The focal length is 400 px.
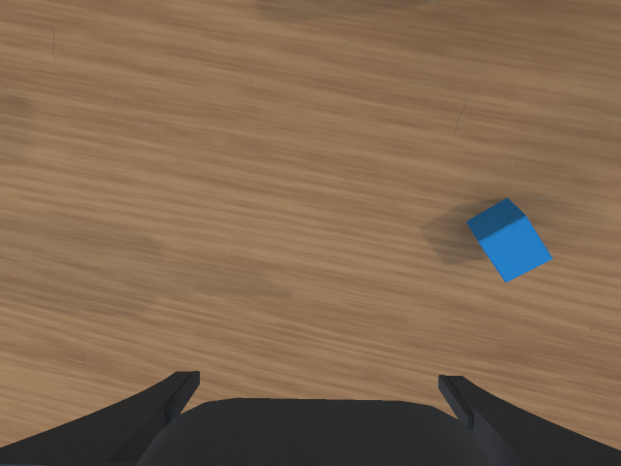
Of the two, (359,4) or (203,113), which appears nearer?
(359,4)

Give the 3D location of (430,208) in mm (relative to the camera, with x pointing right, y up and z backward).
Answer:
(60, 12, -202)

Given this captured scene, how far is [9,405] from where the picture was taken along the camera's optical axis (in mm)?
308

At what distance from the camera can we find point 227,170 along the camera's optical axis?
0.210m

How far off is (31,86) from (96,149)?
4.3 cm

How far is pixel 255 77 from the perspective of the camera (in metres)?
0.190

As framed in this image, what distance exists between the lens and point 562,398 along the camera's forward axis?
23.4cm

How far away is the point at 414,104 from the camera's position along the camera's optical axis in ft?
0.607

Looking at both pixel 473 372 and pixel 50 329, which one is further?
pixel 50 329

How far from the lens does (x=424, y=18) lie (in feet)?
0.563

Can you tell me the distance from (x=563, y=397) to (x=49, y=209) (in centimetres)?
31.9

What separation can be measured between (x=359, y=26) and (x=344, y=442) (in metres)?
0.169

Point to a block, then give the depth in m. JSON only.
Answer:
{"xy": [508, 240], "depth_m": 0.176}

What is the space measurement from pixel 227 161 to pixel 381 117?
81 mm

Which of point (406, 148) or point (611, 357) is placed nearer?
point (406, 148)

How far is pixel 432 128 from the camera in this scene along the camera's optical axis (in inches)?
7.40

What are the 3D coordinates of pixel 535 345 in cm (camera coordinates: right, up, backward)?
(12.5, -6.2, -22.3)

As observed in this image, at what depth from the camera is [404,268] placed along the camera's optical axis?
0.217m
